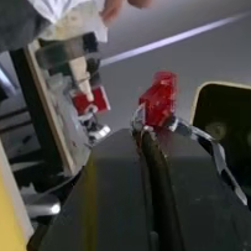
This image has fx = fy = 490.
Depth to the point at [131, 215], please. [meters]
Roughly 0.068 metres
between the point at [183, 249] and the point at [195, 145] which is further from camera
The point at [195, 145]
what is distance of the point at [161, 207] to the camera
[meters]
Roughly 0.075 metres
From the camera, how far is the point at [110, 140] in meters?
Roughly 0.089 metres
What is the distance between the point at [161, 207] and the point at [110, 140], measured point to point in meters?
Roughly 0.019 metres
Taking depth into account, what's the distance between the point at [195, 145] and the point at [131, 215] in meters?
Roughly 0.022 metres
